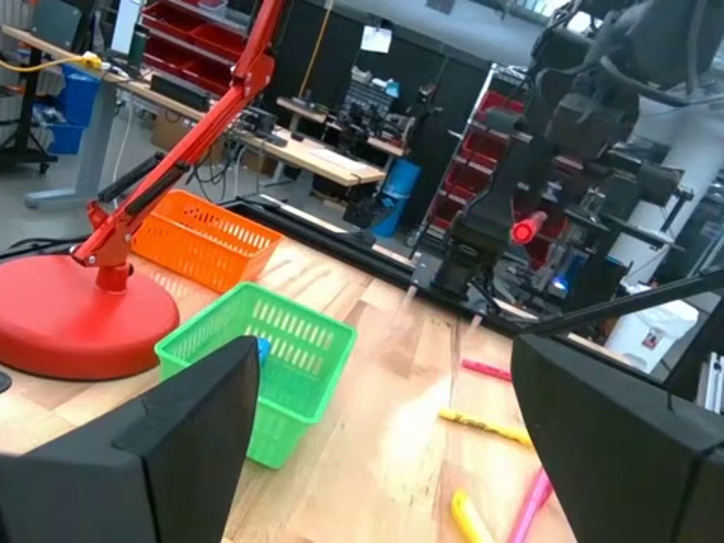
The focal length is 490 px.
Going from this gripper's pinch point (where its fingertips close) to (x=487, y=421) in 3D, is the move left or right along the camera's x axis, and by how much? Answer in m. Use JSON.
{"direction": "right", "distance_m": 0.118}

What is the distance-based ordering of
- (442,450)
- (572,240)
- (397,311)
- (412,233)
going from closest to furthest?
(442,450) → (397,311) → (572,240) → (412,233)

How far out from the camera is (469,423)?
0.479 meters

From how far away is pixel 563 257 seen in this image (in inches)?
182.23

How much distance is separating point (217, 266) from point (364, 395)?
20.9 centimetres

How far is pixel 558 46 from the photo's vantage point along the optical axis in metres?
0.648

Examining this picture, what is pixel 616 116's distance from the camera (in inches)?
16.27

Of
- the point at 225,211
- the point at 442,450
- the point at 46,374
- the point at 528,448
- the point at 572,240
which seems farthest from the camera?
the point at 572,240

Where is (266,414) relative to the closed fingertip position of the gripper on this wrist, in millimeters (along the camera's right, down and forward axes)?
(-65, 67, 187)

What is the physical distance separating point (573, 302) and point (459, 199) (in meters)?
1.479

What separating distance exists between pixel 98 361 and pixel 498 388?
43.2 cm

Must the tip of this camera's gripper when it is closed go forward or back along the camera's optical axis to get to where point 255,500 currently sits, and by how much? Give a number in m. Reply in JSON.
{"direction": "forward", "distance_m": 0.191}

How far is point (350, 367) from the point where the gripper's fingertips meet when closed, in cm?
39.5

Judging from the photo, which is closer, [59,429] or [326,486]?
[59,429]

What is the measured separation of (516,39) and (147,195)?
17.184 ft

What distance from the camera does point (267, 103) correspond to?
511.0 cm

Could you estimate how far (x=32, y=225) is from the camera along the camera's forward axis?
7.768ft

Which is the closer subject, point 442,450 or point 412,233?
point 442,450

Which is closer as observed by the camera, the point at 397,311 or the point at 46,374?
the point at 46,374

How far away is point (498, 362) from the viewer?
0.654 m

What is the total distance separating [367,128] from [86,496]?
5059 millimetres

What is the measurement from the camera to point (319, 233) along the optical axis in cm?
84.1

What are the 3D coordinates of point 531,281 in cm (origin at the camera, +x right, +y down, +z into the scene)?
(162.7, 9.6, 473.6)

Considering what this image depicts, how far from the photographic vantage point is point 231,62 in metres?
5.093

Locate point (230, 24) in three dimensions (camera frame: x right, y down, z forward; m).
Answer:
(-1.376, -2.571, 5.048)

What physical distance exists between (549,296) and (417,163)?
187.0 centimetres

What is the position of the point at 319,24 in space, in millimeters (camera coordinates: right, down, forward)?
(-458, -2624, 5189)
